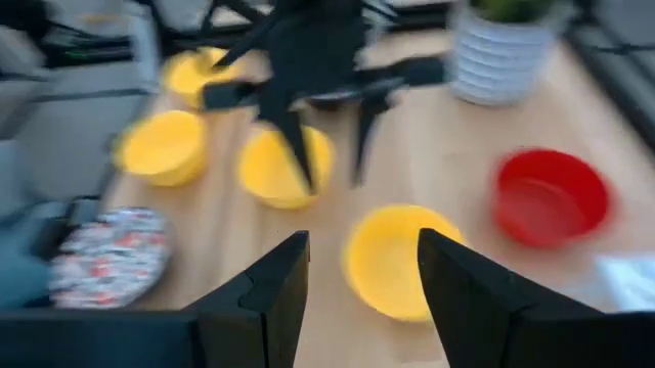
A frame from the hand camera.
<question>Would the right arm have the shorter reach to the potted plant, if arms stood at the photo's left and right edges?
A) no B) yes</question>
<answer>B</answer>
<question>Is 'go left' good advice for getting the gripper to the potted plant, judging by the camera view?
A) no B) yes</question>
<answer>A</answer>
